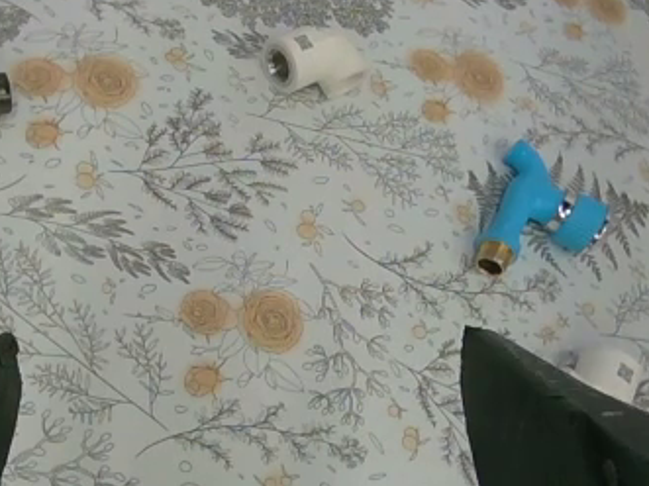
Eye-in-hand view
If a perception system reported the blue faucet's side relative to the gripper in the camera view without error, which side would it report, right or left?
right

If an object at the centre and the blue faucet were listed from right to left, would the blue faucet be listed before or after the centre object?
before

